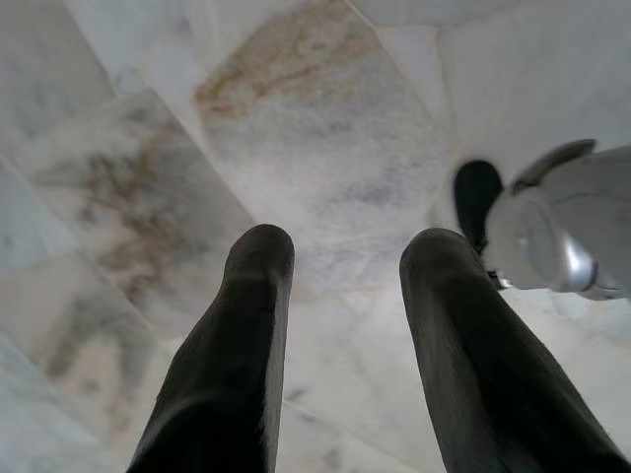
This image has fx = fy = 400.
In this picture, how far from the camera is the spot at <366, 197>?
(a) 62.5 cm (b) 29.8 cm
a
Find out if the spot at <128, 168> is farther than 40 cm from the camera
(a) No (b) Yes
b
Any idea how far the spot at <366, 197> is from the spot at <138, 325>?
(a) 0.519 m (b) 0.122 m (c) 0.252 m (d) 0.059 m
a
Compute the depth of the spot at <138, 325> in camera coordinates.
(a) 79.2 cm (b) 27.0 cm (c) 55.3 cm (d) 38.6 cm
a
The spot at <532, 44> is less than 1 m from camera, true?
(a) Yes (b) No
a
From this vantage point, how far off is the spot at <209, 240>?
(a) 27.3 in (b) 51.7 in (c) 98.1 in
a
